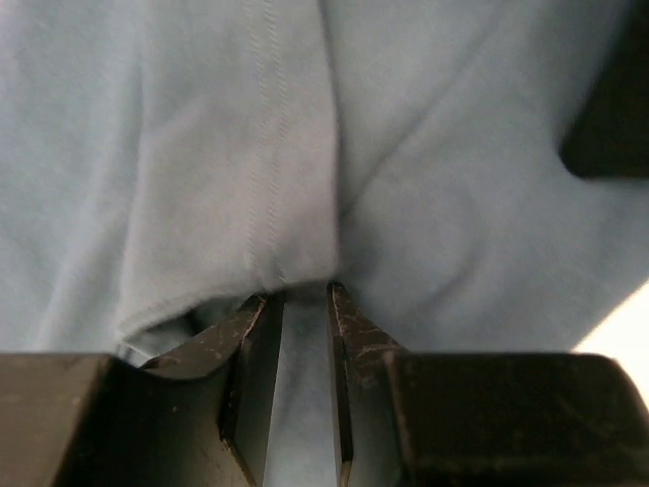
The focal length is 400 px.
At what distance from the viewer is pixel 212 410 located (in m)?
0.07

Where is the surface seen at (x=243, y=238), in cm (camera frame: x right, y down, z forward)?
(-2.2, -0.2, 11.8)

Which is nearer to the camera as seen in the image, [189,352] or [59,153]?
[189,352]

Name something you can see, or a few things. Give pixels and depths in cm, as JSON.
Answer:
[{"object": "blue cloth", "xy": [283, 151], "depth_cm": 12.3}]

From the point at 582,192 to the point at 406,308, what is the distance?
64mm

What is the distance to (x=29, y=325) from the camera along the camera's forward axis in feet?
0.56

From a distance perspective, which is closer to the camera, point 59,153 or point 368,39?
point 368,39

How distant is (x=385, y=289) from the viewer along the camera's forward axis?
13.5 cm

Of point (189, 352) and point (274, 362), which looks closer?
point (189, 352)

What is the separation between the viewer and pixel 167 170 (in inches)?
5.01

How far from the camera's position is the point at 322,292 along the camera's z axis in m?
0.14

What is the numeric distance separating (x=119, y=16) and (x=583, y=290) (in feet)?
0.57

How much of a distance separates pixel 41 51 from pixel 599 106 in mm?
175

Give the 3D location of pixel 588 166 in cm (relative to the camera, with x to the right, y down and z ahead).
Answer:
(7.8, -2.3, 11.2)

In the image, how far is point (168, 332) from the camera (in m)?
0.13

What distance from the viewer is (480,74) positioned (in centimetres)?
11.7

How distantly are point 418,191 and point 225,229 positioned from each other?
2.40 inches

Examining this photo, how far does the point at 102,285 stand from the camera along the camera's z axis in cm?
15.8
